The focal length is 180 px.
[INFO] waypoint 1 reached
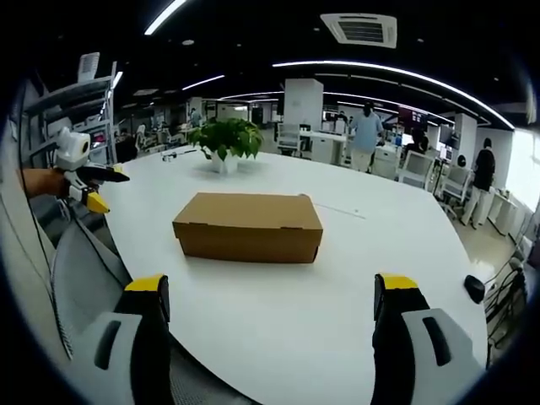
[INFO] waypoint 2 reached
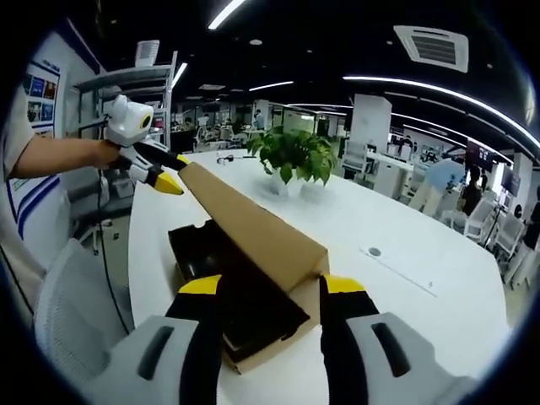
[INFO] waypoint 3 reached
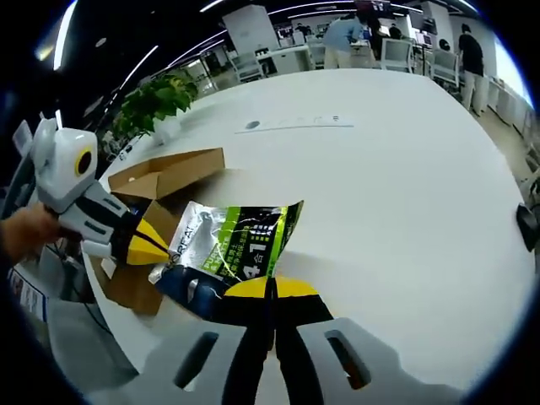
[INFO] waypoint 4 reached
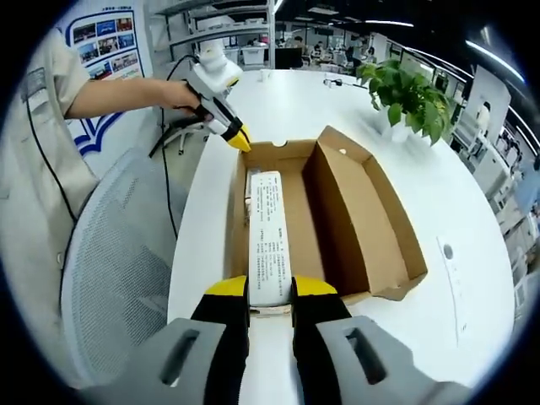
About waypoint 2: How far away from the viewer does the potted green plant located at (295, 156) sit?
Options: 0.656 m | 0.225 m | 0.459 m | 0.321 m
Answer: 0.656 m
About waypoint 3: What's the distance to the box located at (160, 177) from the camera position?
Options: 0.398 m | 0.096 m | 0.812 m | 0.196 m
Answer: 0.196 m
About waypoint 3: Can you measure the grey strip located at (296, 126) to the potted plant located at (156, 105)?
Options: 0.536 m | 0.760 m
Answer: 0.536 m
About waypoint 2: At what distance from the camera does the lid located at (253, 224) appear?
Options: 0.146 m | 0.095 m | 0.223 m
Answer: 0.146 m
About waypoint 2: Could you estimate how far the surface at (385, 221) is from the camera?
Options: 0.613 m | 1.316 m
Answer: 0.613 m
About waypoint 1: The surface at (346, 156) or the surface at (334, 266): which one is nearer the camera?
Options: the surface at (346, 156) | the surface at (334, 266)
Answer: the surface at (334, 266)
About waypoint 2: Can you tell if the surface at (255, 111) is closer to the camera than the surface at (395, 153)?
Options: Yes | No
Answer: No
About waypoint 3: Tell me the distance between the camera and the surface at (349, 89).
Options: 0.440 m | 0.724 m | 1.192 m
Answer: 0.440 m
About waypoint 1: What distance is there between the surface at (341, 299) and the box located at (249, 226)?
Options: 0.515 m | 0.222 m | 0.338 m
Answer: 0.222 m
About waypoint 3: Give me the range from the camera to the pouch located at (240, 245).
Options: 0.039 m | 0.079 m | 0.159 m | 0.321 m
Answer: 0.159 m
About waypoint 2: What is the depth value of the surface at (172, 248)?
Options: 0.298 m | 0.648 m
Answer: 0.298 m
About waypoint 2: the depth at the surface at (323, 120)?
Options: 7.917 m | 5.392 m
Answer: 5.392 m
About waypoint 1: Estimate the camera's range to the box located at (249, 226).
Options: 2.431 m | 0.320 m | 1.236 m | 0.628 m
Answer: 0.320 m
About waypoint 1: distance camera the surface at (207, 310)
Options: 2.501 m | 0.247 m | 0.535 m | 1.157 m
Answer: 0.247 m
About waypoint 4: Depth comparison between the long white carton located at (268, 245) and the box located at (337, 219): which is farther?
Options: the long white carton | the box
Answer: the box
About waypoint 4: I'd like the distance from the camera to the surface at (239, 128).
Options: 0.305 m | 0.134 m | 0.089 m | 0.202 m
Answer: 0.305 m
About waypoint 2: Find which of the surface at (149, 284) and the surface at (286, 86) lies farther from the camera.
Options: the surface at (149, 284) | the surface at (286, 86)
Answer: the surface at (286, 86)
